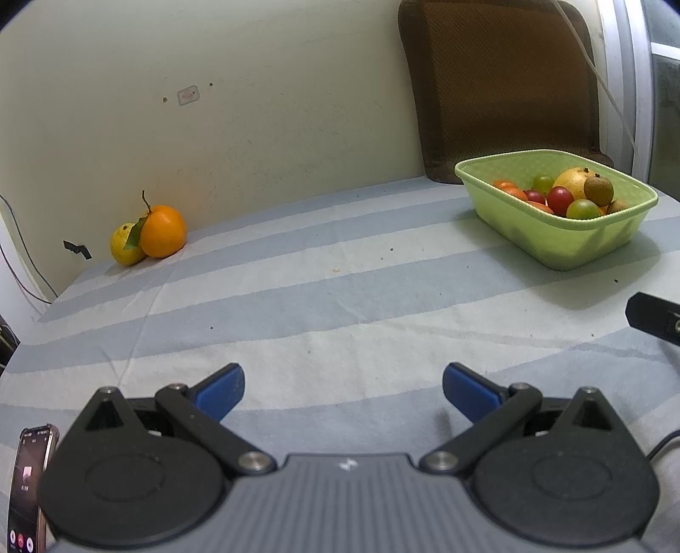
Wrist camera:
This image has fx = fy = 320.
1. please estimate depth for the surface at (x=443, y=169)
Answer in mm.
437 mm from the camera.
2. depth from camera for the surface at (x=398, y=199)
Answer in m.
Maybe 0.391 m.
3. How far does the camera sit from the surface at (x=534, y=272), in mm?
It's about 219 mm away.
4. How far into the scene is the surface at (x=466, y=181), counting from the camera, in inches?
The depth is 10.5 in.
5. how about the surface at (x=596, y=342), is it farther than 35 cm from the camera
no
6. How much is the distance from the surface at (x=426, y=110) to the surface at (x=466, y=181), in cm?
20.6 cm or so.
